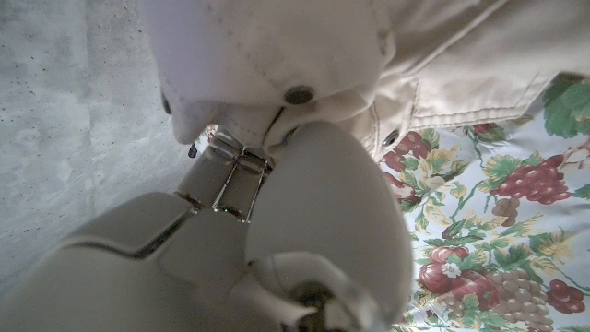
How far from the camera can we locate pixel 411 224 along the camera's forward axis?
1.252 ft

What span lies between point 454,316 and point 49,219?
3.299ft

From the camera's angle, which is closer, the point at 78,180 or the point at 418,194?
the point at 418,194

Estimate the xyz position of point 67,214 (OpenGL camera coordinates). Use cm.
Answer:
(-64.3, -11.5, -58.9)

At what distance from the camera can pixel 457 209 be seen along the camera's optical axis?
348 millimetres

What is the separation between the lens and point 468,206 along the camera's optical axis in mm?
341

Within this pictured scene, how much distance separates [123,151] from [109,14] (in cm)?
36.2

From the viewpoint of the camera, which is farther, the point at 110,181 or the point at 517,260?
the point at 110,181

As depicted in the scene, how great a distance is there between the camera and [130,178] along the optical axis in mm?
698

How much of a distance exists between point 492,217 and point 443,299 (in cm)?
20.2

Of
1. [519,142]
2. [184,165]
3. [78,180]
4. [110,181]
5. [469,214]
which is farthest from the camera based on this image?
[184,165]

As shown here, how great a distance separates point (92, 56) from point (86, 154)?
0.247 meters

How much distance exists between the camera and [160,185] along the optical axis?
3.006 feet

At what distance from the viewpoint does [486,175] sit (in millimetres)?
308

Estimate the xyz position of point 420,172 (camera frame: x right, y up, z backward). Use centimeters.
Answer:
(22.2, -0.3, -35.0)

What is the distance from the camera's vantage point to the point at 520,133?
26.7 cm

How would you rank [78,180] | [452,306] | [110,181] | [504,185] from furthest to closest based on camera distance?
[110,181], [78,180], [452,306], [504,185]

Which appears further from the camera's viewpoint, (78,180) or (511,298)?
(78,180)

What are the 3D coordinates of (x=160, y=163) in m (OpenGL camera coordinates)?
(-0.498, 0.026, -0.783)

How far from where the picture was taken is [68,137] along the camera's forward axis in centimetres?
42.8

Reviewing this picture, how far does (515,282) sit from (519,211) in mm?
130

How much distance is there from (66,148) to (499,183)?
32.02 inches

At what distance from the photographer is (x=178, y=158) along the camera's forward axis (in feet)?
2.807
